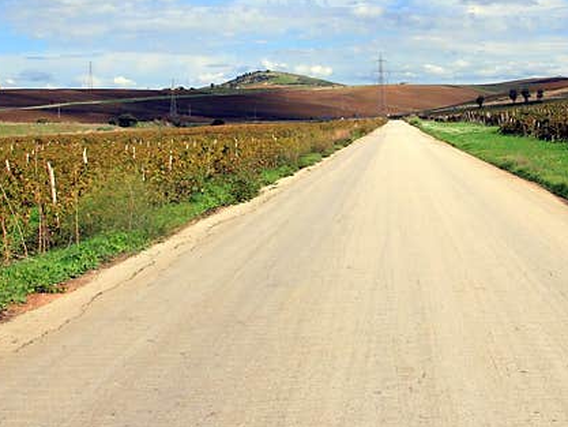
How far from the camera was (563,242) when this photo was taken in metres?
12.5

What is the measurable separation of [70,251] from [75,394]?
769cm

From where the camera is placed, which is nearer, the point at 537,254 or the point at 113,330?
the point at 113,330

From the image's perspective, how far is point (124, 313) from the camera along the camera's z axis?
29.4 feet

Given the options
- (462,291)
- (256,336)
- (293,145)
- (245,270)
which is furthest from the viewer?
(293,145)

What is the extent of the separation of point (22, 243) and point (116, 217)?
96.0 inches

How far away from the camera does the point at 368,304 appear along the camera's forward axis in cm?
849

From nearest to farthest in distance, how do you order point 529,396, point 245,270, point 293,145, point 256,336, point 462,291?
point 529,396
point 256,336
point 462,291
point 245,270
point 293,145

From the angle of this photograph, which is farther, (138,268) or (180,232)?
(180,232)

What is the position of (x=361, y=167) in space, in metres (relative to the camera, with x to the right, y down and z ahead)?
(3.18, -1.88, 33.39)

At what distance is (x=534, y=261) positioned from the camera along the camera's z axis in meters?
10.8

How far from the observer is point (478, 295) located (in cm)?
875

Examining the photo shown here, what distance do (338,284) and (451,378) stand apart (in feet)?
12.6

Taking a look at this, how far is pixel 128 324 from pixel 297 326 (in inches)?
68.8

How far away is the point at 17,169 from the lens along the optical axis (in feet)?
60.6

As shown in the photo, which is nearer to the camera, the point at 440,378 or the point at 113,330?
the point at 440,378

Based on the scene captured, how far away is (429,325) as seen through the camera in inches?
296

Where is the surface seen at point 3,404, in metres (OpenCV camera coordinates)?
(-1.87, 1.27, 5.98)

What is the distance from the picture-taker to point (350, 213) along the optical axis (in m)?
17.2

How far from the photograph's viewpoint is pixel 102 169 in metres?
19.3

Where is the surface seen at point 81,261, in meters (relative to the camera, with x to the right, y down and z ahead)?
(-2.89, 0.66, 12.45)

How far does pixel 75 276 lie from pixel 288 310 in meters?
4.34

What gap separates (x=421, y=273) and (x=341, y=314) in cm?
236
